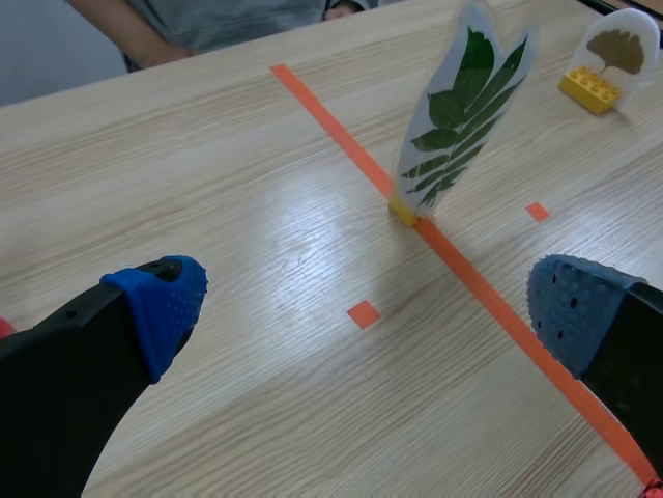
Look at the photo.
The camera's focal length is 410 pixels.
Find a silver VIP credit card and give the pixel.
This photo doesn't show any silver VIP credit card.
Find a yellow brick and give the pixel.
(589, 88)
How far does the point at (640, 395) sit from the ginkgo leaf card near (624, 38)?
That's roughly 0.526 m.
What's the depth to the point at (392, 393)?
Close to 0.296 m.
